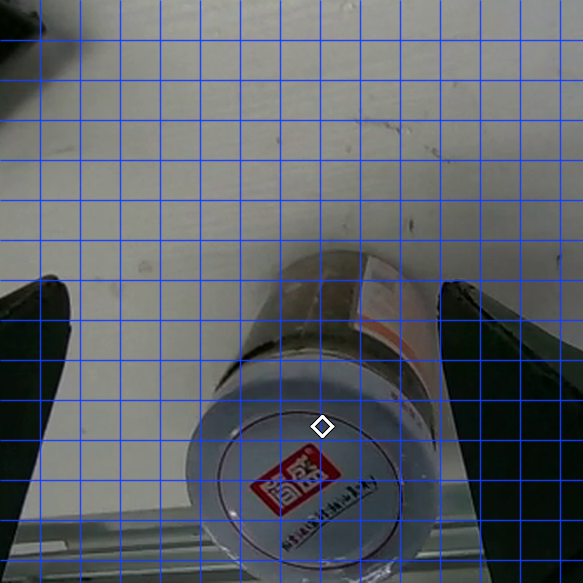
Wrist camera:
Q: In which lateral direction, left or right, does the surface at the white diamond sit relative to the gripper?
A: right
